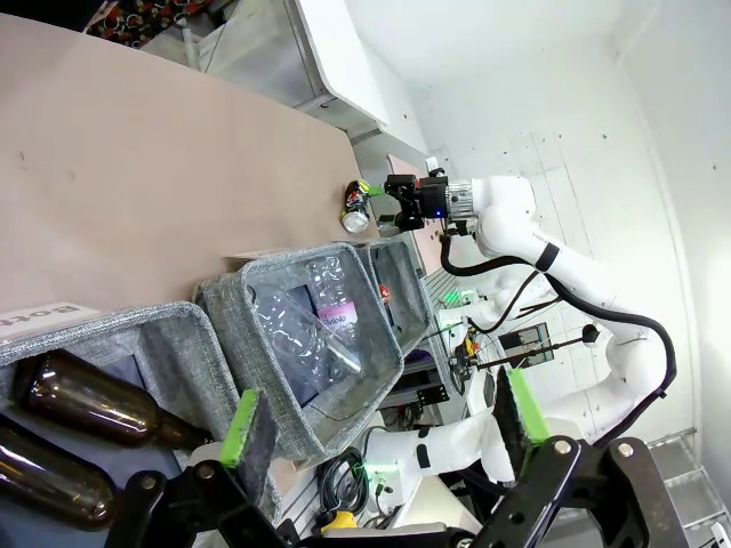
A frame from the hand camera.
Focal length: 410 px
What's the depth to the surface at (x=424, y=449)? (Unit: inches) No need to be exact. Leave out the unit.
34

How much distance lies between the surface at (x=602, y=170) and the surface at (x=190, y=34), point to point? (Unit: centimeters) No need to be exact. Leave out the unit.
322

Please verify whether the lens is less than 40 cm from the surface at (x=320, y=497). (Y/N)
N.

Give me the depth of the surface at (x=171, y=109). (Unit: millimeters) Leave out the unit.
465

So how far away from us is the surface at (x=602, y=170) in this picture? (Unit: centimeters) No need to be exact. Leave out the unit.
303

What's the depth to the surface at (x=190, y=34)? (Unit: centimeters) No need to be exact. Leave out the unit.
181

